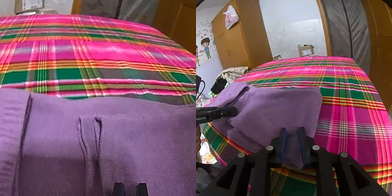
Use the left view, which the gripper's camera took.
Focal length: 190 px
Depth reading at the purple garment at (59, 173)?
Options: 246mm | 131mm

131mm

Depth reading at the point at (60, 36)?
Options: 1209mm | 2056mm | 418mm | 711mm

418mm

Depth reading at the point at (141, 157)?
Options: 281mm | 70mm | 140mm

140mm

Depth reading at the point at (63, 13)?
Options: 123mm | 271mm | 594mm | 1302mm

1302mm

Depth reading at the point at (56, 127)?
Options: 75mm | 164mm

164mm

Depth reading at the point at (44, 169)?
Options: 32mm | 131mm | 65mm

131mm

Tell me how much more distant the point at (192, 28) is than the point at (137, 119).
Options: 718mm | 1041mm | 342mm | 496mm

1041mm

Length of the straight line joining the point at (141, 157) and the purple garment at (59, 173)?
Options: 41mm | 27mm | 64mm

64mm

